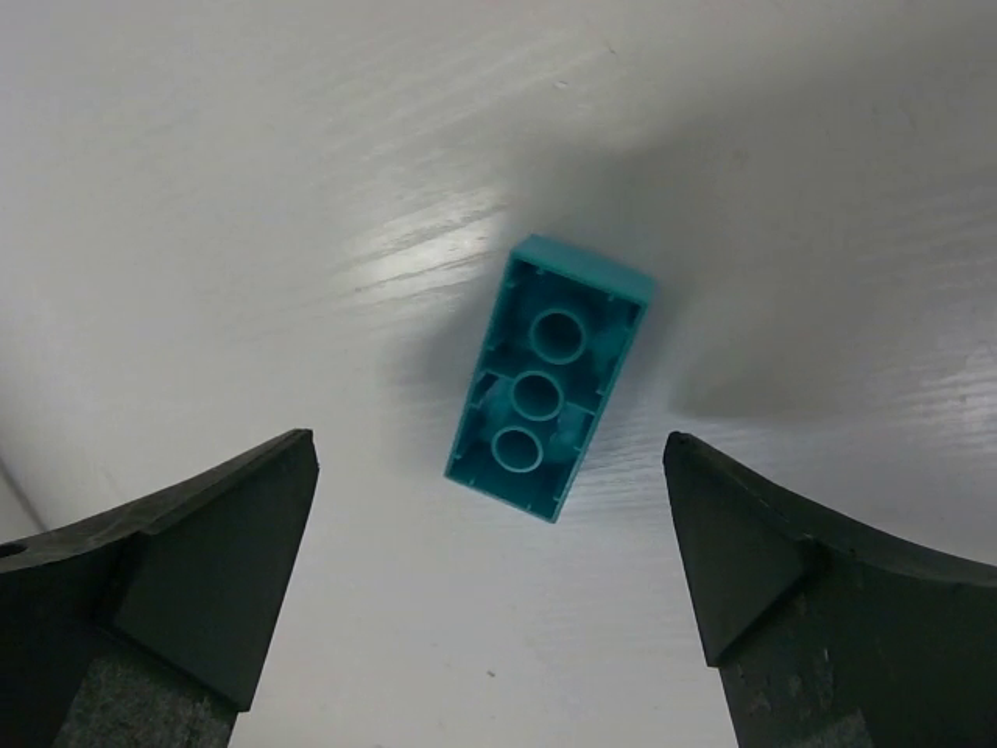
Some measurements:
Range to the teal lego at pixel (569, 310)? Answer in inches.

I'd estimate 5.4in.

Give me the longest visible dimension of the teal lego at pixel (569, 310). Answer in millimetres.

My estimate is 67mm.

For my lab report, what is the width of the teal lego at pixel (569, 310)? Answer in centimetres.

Just about 3.2cm.

